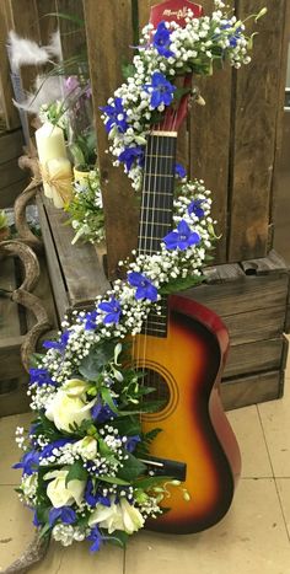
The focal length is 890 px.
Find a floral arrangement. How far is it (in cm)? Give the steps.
Position in the image: (107, 398)
Opposite edges: (59, 538), (184, 181)
Size in pixels = √((184 − 59)² + (538 − 181)²) = 378 px
Physical size ≈ 56.9 cm
Depth = focal length × physical size ÷ size in pixels = 890 × 56.9 ÷ 378 = 134.0 cm
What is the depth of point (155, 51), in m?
1.200
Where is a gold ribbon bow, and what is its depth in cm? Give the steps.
Position in the image: (58, 182)
Opposite edges: (39, 165), (70, 194)
Size in pixels = √((70 − 39)² + (194 − 165)²) = 42 px
Physical size ≈ 8.4 cm
Depth = focal length × physical size ÷ size in pixels = 890 × 8.4 ÷ 42 = 178.0 cm
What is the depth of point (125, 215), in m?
1.449
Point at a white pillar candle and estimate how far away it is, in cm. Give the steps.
Position in the image: (49, 148)
Opposite edges: (47, 196), (49, 123)
Size in pixels = √((49 − 47)² + (196 − 123)²) = 73 px
Physical size ≈ 14.1 cm
Depth = focal length × physical size ÷ size in pixels = 890 × 14.1 ÷ 73 = 171.9 cm
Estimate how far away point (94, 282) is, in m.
1.494
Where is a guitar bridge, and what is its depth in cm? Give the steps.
Position in the image: (166, 467)
Opposite edges: (139, 459), (186, 473)
Size in pixels = √((186 − 139)² + (473 − 459)²) = 49 px
Physical size ≈ 7.7 cm
Depth = focal length × physical size ÷ size in pixels = 890 × 7.7 ÷ 49 = 139.9 cm
